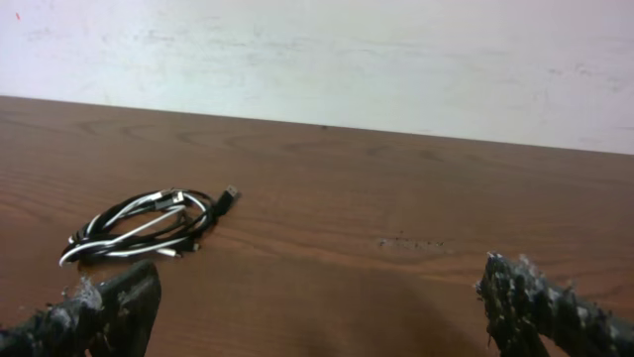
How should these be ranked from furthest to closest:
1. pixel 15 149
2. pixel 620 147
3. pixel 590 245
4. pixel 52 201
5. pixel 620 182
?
pixel 620 147, pixel 15 149, pixel 620 182, pixel 52 201, pixel 590 245

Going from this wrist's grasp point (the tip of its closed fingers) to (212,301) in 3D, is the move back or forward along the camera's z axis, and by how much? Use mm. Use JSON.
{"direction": "forward", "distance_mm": 189}

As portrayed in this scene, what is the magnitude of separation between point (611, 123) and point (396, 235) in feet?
1.55

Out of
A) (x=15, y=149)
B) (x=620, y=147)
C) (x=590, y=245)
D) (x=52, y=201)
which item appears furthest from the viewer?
(x=620, y=147)

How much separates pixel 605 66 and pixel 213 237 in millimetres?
633

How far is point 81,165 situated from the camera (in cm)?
47.5

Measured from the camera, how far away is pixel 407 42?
0.53 meters

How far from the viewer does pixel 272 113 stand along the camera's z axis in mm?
630

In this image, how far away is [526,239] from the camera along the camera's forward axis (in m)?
0.36

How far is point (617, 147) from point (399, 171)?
409mm

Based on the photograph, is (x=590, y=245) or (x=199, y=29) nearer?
(x=590, y=245)

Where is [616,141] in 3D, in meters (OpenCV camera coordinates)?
(0.524, -0.062, 0.552)

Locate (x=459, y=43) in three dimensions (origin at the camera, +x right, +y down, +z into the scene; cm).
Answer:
(23.5, -21.6, 51.7)

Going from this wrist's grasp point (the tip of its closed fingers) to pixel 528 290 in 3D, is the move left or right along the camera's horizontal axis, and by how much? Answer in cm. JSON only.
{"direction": "right", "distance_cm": 5.0}

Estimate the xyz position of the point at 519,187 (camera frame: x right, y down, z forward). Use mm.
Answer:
(293, 16, 456)

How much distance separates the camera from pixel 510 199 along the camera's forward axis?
0.43 m

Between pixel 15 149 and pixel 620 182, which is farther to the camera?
pixel 15 149

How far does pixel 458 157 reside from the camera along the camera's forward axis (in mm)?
530

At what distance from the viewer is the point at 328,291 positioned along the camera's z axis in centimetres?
29.7

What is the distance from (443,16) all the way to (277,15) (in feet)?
0.88

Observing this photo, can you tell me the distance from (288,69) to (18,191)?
1.421 feet

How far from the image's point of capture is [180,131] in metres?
0.58

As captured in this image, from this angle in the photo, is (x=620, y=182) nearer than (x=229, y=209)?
No

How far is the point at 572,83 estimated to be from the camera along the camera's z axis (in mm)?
519

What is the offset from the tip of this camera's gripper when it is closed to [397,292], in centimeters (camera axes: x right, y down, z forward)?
(7.8, 7.2, 20.3)

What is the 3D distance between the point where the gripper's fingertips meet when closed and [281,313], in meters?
0.20

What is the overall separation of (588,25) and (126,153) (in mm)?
735
